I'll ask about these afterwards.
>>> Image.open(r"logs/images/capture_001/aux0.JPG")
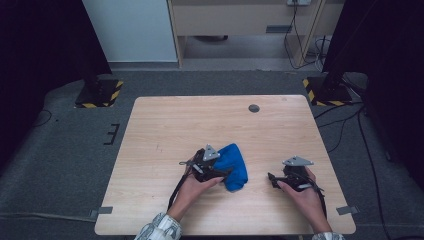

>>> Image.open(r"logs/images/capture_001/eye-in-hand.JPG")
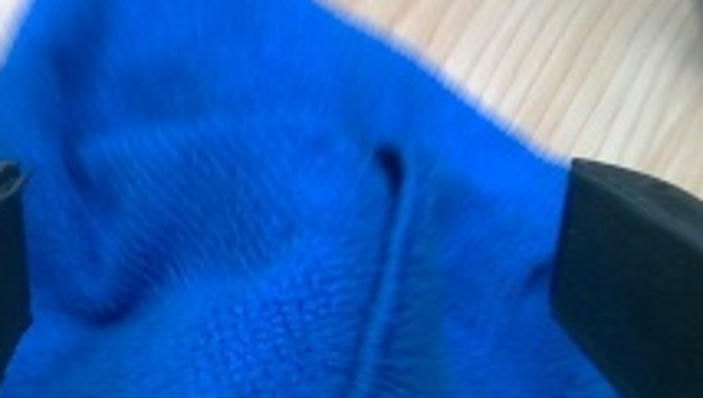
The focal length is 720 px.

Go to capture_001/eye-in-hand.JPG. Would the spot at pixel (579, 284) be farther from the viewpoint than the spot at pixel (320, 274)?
No.
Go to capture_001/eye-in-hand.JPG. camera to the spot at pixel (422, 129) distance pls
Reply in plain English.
It's 176mm away.
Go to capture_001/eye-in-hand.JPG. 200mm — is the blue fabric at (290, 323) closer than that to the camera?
Yes.
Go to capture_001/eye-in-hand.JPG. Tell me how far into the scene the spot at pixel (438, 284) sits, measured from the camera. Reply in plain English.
It's about 139mm away.
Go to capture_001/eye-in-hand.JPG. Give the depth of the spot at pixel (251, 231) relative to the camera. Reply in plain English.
The depth is 133mm.
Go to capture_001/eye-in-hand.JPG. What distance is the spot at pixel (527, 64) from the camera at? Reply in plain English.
Roughly 211mm.
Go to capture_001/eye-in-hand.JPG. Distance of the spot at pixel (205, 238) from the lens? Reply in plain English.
131mm.
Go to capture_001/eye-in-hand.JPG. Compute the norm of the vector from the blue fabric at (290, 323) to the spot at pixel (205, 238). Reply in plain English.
Roughly 27mm.
